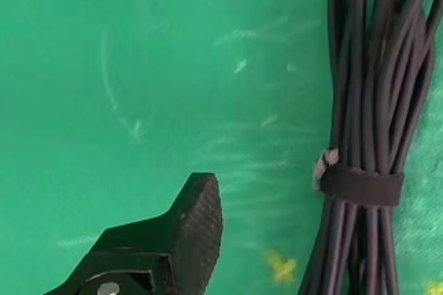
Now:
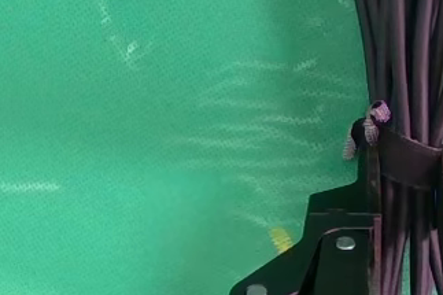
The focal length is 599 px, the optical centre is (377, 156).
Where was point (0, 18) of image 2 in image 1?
[37, 117]
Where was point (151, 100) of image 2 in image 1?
[157, 163]
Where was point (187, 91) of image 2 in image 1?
[183, 152]
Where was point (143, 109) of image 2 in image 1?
[152, 170]
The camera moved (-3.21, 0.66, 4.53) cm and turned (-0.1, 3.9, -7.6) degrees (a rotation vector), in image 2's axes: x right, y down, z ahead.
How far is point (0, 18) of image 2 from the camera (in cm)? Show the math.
In image 1: (37, 117)
Lens distortion: small
Corrected for the turn = (37, 117) rotated by (0.1, -3.9, 7.6) degrees = (-10, 65)
Parallax in y = 65 - 18 = 47 px
Pixels from centre = 65 - 156 = -91 px
Depth = (focal length * move down - pixels from centre * move ahead) / parallax = (599 * 0.66 - (-91) * 4.53) / 47 = (395.34 - (-412.23)) / 47 = 807.57 / 47 = 17.2 cm
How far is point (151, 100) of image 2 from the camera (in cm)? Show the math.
In image 1: (157, 163)
Lens distortion: small
Corrected for the turn = (157, 163) rotated by (0.1, -3.9, 7.6) degrees = (111, 129)
Parallax in x = 111 - 151 = -40 px
Pixels from centre = 111 - 377 = -266 px
Depth = (focal length * move right - pixels from centre * move ahead) / parallax = (599 * (-3.21) - (-266) * 4.53) / (-40) = (-1922.79 - (-1204.98)) / (-40) = -717.81 / (-40) = 17.9 cm
